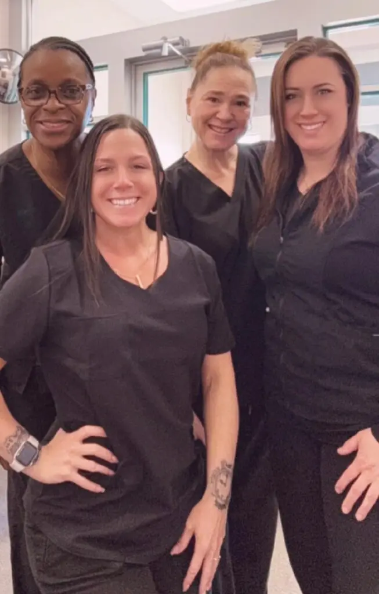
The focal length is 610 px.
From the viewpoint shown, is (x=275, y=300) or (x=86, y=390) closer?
(x=86, y=390)

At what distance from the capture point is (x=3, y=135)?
364 cm

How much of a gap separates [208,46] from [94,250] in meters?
0.83

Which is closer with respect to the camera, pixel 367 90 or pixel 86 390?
pixel 86 390

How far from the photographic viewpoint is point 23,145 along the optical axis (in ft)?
4.99

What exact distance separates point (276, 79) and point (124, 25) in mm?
2588

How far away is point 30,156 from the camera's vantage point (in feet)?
4.86

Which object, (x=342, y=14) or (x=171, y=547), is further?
(x=342, y=14)

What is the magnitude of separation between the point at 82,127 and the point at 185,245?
0.49 metres

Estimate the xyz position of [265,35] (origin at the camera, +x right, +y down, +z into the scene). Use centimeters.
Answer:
(38, -129, 299)

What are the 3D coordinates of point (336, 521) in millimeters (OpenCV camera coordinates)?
(295, 449, 1211)

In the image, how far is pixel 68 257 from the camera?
44.2 inches

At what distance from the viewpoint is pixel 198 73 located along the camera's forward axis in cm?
165

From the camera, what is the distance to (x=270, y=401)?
1366mm

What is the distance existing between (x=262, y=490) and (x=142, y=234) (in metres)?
0.82

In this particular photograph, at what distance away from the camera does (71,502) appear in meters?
1.12

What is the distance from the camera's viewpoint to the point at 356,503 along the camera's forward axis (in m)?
1.19

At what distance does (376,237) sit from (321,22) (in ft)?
6.68

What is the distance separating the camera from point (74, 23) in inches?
141

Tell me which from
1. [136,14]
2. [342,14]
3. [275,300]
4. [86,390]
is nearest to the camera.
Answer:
[86,390]

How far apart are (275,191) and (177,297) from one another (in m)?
0.43

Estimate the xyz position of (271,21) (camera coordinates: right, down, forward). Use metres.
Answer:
(0.40, -1.34, 2.96)

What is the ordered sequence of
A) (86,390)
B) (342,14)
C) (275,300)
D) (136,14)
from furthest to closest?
(136,14) → (342,14) → (275,300) → (86,390)
